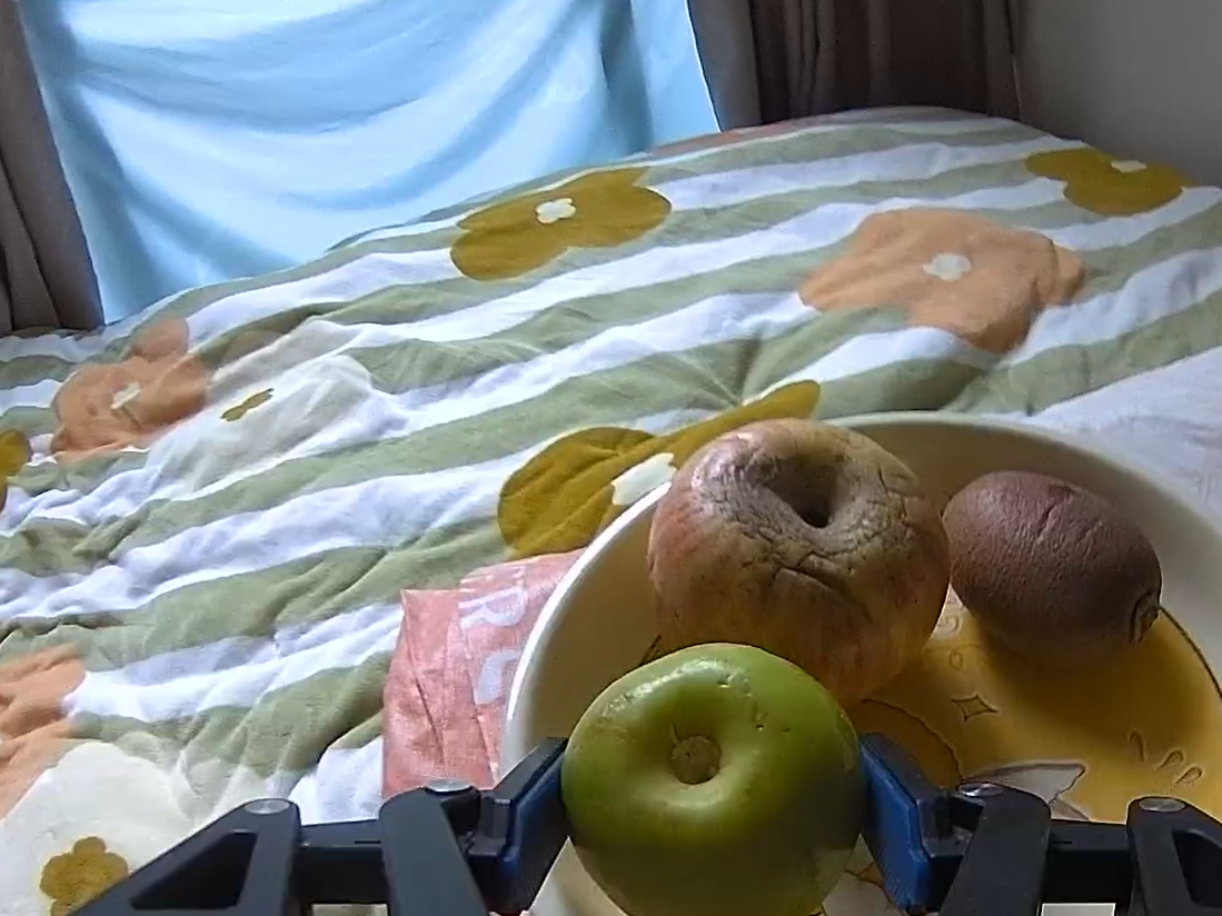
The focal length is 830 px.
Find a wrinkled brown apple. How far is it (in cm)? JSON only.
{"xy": [800, 566], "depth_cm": 16.8}
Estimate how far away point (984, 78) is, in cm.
125.4
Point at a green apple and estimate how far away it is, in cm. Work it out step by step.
Position in the image: (715, 788)
Edges: (572, 828), (860, 767)
Apparent span = √((860 - 572)² + (828 - 767)²) = 294 px
Physical span ≈ 4.5 cm
Distance from the camera = focal length · physical span / apparent span = 830 · 4.5 / 294 = 12.7 cm
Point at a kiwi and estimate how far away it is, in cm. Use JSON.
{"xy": [1049, 566], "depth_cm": 19.2}
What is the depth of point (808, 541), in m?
0.172
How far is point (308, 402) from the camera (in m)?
0.724
